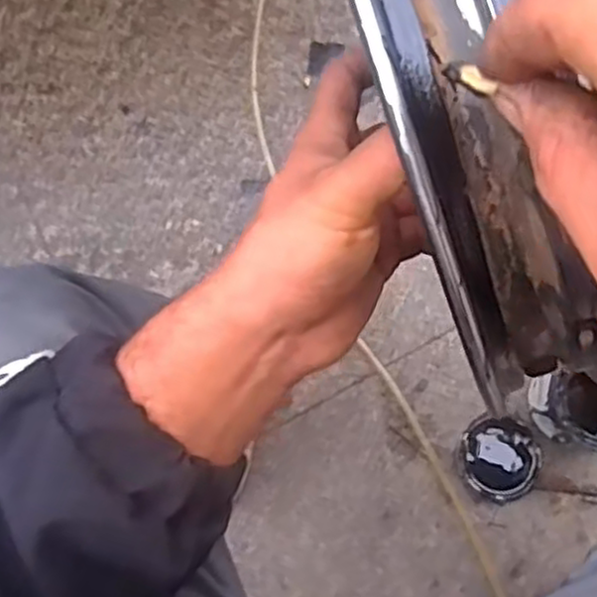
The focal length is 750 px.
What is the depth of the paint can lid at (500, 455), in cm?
89.3
